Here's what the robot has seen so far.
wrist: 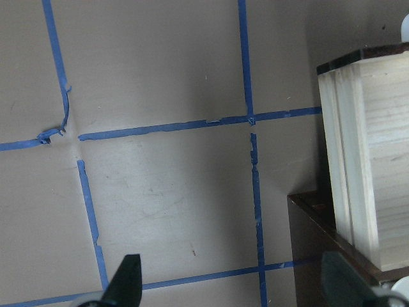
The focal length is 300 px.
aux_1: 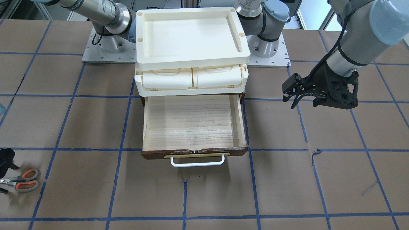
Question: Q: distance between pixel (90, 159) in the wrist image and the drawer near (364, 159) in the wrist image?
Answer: 332 millimetres

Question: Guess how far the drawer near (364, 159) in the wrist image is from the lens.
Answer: 269 millimetres

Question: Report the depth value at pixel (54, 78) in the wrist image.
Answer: 379 millimetres

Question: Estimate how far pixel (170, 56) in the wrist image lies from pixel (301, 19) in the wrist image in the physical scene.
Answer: 180 millimetres

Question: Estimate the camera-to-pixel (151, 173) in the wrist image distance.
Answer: 418 millimetres

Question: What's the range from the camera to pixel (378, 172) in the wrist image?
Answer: 320 millimetres

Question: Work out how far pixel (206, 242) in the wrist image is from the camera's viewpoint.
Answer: 448 millimetres

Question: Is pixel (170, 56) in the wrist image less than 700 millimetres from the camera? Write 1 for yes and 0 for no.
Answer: 1

